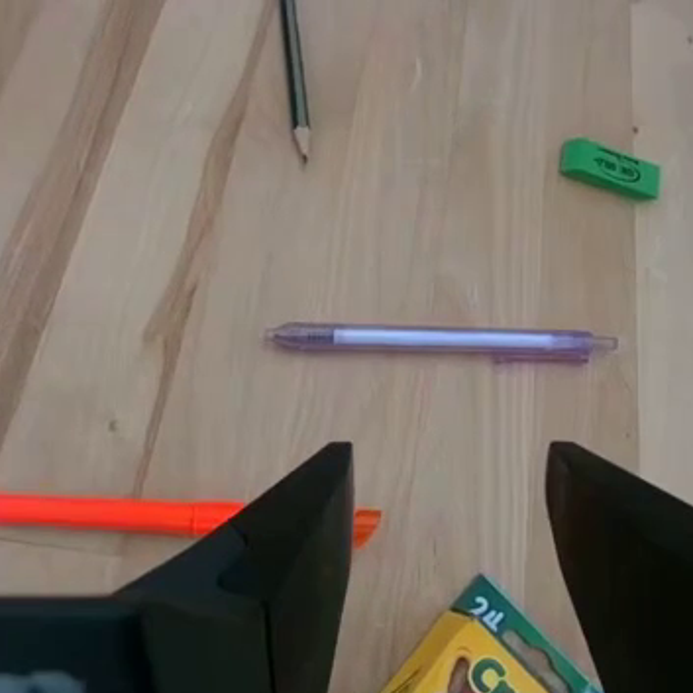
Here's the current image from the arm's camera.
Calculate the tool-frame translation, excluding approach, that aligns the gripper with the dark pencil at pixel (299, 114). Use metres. Left by 0.049 m; up by 0.057 m.
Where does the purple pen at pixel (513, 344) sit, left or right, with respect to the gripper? Right.
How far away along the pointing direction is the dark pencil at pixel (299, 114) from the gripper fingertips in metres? 0.200 m.
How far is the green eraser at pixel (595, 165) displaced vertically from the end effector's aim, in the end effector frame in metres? Up by 0.035 m.
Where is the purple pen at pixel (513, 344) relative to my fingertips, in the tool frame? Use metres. Right by 0.040 m; down by 0.030 m; forward by 0.147 m.
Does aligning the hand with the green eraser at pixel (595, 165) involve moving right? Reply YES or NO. YES.
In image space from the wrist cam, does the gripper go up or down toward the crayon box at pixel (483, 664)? Down.
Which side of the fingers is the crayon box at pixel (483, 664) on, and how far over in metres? Right by 0.019 m.
